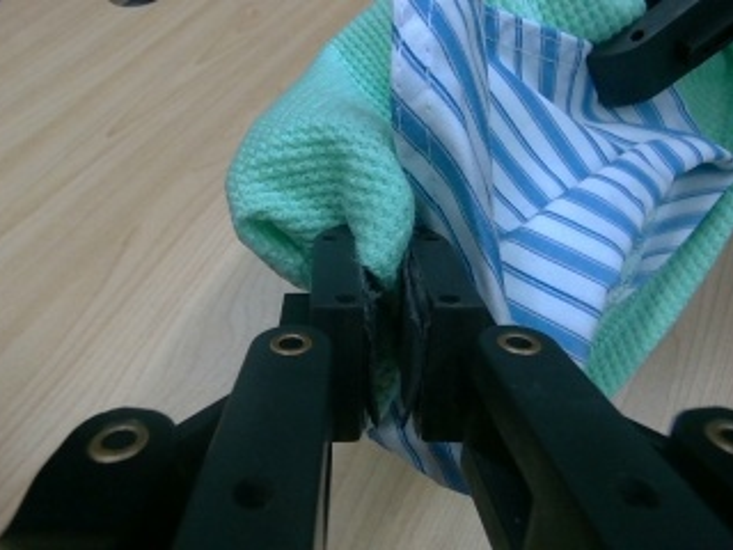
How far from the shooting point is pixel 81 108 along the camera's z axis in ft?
0.936

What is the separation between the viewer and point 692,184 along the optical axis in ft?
0.480

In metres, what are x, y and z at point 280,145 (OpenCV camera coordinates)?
(-0.018, -0.027, 0.104)

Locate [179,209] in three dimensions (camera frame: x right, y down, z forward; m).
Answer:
(-0.094, -0.033, 0.245)

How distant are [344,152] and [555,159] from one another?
5.2 cm

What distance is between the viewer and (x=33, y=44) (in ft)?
1.051

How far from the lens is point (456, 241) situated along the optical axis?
0.106 meters

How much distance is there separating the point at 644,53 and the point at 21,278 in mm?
256

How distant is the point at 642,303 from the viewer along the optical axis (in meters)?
0.159

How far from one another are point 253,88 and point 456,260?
242 mm

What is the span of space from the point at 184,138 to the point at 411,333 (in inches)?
9.04

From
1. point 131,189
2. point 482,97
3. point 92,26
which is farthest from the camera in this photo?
point 92,26

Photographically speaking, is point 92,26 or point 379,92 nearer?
point 379,92

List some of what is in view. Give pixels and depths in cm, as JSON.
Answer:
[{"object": "blue-and-white striped cotton cloth", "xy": [530, 173], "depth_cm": 11.8}, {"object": "mint-green waffle-knit cloth", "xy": [337, 147], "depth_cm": 10.2}]

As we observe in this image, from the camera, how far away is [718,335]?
21.0cm

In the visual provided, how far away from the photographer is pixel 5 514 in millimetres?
171

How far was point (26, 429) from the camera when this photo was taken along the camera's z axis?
0.187 meters

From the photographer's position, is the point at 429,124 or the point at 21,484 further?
the point at 21,484
